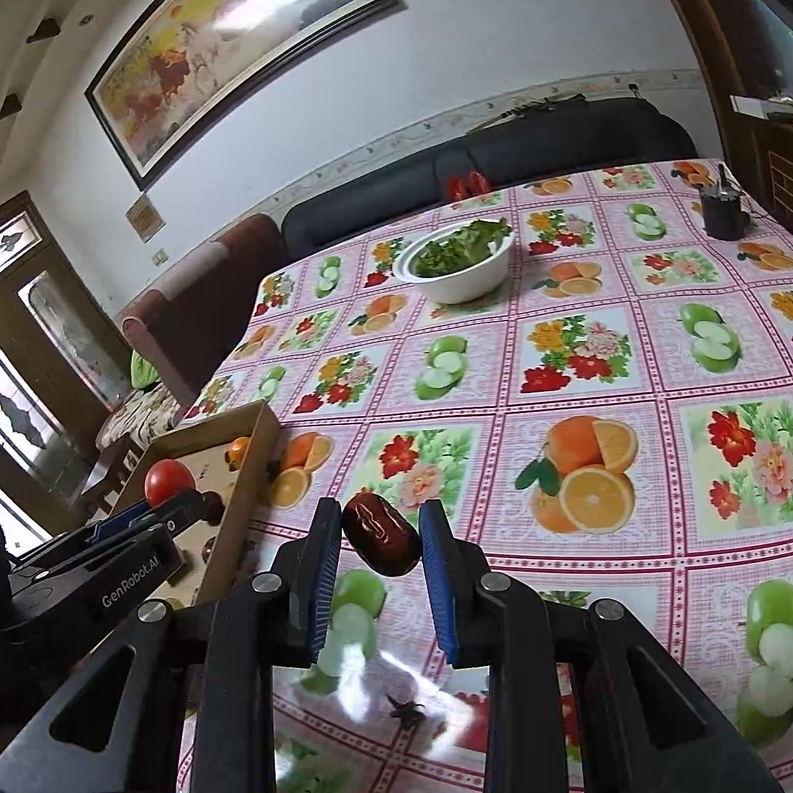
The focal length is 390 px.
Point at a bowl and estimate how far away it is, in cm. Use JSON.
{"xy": [462, 286], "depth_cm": 38.2}
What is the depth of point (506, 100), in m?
1.140
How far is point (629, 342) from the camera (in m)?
0.259
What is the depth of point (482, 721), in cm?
13.3
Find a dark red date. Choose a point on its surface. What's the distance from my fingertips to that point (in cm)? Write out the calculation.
Where the fingertips would meet: at (380, 517), depth ≈ 12.9 cm
Dark red date: at (375, 528), depth ≈ 12.0 cm
Ahead = object depth − fingertip depth = 12.0 − 12.9 = -0.9 cm
Right of the fingertips ≈ -0.2 cm
Down from the fingertips ≈ 0.1 cm
Straight-line distance = √(ahead² + right² + down²) = √((-0.9)² + (-0.2)² + 0.1²) = 0.9 cm
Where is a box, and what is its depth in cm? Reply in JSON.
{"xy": [198, 444], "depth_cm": 43.9}
